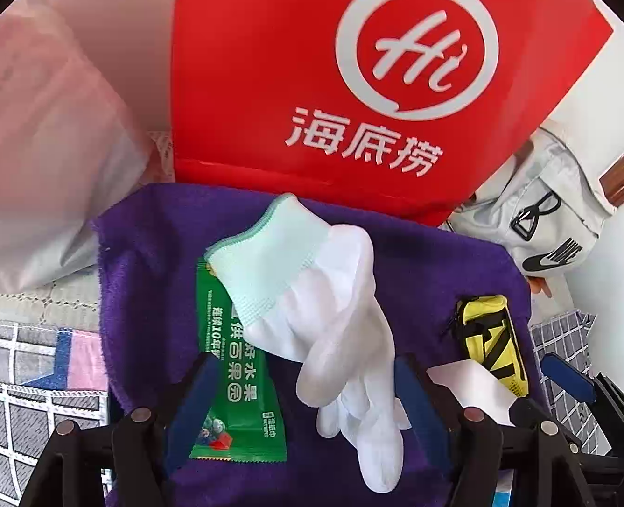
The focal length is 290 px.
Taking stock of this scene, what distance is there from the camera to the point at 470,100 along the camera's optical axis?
0.416 feet

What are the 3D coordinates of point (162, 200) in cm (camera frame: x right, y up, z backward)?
(-9.0, 3.4, -15.6)

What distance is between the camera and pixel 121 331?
0.114 metres

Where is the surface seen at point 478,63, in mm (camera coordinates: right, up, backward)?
(85, 100, -105)

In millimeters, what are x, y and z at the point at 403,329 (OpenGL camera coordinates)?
(70, -57, -205)

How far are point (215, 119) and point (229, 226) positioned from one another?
6.9 centimetres

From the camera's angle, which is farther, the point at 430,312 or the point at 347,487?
the point at 430,312

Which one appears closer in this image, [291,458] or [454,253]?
[291,458]

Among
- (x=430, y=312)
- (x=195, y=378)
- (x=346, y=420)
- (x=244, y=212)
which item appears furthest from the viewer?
(x=430, y=312)

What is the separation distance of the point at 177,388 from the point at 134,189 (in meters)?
0.138

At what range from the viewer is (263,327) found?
0.148 metres

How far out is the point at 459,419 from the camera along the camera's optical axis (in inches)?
2.59

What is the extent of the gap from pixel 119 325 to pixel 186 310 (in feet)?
0.148

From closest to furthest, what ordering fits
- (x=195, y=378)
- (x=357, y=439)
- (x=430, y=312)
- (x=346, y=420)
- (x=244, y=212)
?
1. (x=195, y=378)
2. (x=357, y=439)
3. (x=346, y=420)
4. (x=244, y=212)
5. (x=430, y=312)

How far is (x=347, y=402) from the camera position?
12.0 cm

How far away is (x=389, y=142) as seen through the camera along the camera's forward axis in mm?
157

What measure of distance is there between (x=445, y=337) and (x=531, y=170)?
0.177 meters

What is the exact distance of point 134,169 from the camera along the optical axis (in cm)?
15.3

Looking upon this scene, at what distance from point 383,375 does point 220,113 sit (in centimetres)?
15.0

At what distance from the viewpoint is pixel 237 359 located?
0.147m

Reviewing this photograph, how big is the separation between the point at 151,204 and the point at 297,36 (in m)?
0.120

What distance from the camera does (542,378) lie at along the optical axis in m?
0.239

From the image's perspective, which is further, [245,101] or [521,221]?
[521,221]
